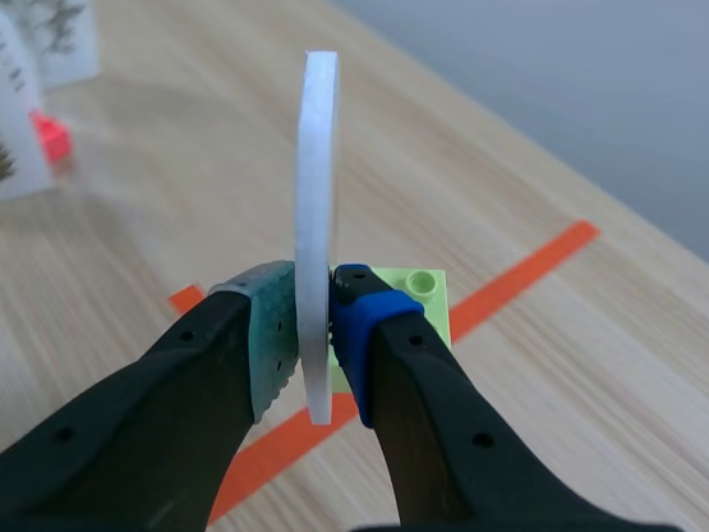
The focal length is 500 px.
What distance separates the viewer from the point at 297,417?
25.8 centimetres

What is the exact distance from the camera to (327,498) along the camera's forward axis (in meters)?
0.235

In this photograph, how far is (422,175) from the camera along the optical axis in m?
0.424

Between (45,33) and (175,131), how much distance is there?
11.0 centimetres

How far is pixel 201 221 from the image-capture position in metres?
0.335

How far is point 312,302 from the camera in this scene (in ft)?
0.292

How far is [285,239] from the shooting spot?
13.43 inches

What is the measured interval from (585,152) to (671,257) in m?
0.516

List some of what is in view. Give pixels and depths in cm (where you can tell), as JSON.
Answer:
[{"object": "card", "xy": [317, 206]}, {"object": "red brick", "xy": [50, 141], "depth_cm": 33.1}]

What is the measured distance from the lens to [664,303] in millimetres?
379

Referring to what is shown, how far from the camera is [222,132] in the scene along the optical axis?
0.406m

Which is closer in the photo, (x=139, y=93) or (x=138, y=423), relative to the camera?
(x=138, y=423)

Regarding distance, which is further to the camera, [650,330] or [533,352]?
[650,330]

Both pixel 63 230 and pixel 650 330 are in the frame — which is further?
pixel 650 330

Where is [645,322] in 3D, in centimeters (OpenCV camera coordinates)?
(21.4, 4.2, 36.0)

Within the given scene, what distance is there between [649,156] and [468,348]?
2.439 ft

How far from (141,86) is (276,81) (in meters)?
0.122

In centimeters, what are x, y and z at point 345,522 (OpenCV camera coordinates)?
(-0.4, 11.8, 22.9)
